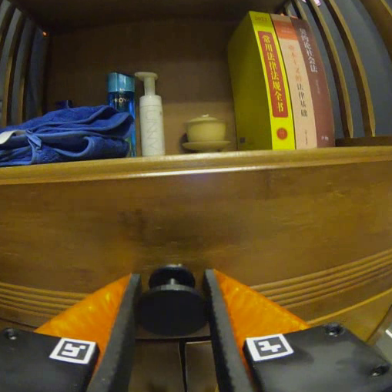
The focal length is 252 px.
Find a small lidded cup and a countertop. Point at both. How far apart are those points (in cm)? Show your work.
Small lidded cup: at (206, 131), depth: about 43.0 cm
Countertop: at (174, 161), depth: about 15.5 cm
Difference across the image: about 9.9 cm
Depth difference = 43.0 - 15.5 = 27.5 cm
Straight-line distance = sqrt(difference across the image^2 + depth difference^2) = sqrt(9.9^2 + 27.5^2) = 29.2 cm
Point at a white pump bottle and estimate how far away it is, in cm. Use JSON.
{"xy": [151, 118], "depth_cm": 46.1}
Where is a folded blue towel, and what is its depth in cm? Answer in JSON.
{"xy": [59, 135], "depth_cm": 23.8}
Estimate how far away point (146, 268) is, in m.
0.15
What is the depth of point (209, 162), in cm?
15.6
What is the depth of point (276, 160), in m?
0.15
